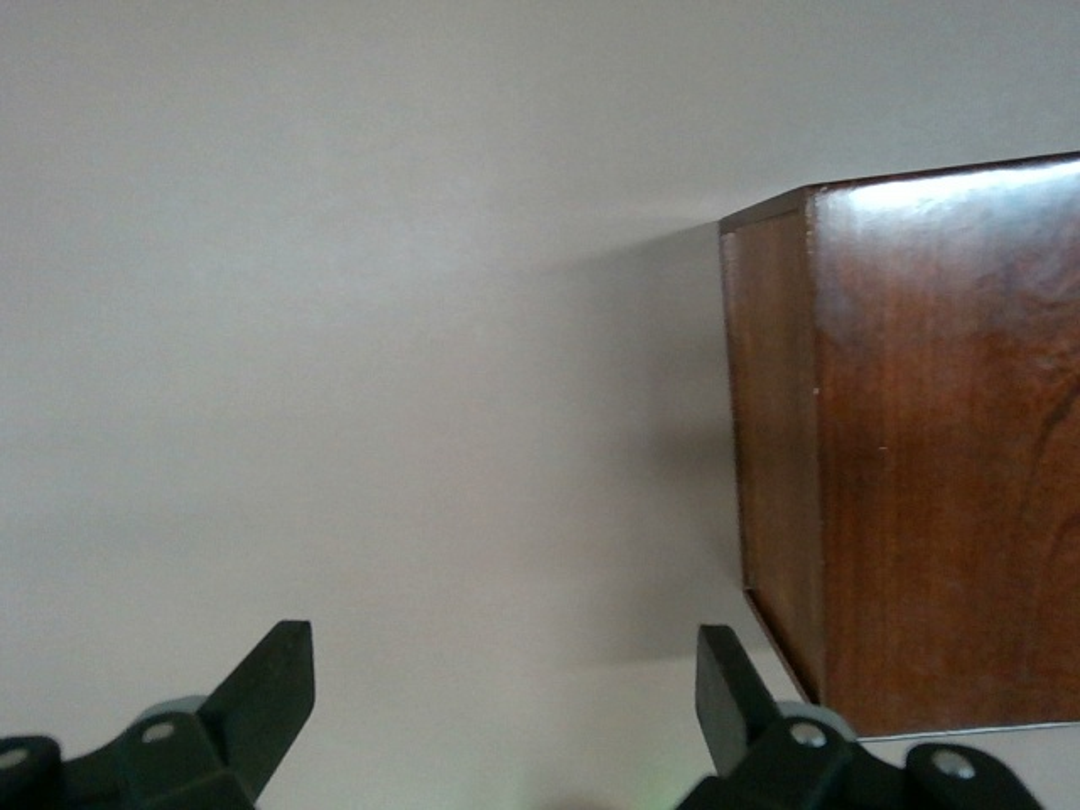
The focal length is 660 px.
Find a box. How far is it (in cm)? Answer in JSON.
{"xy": [913, 456], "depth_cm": 37.5}
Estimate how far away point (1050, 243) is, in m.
0.352
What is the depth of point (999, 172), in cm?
34.6
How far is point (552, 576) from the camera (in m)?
0.624
